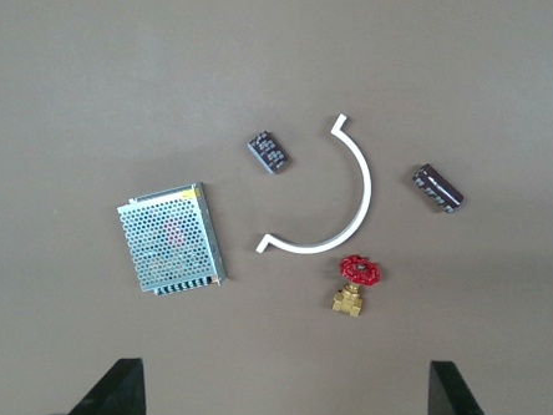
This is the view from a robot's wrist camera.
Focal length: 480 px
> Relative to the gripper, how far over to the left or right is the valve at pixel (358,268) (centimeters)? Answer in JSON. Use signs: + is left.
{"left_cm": -6.1}
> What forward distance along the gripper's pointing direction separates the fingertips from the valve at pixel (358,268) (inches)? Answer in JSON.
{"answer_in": 16.9}
